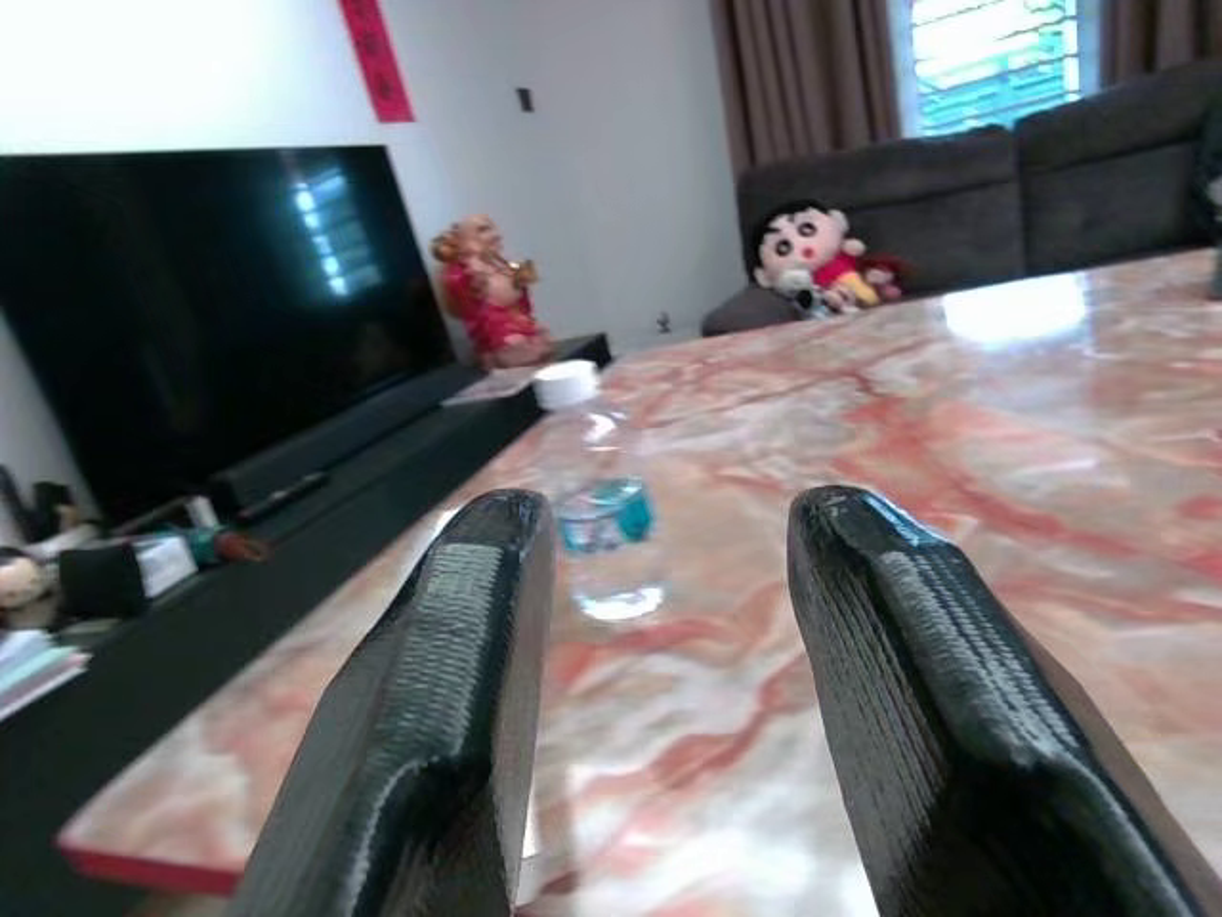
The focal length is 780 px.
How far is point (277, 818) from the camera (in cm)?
5.5
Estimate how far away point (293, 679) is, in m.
0.458
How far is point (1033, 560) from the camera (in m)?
0.376
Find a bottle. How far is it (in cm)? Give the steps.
Pixel: (596, 528)
Opposite edges: (569, 364), (628, 617)
Size in pixels = sqrt((628 - 569)^2 + (617 - 364)^2) = 260 px
Actual size: about 13.9 cm
Distance = focal length * actual size / size in pixels = 780 * 13.9 / 260 = 41.7 cm
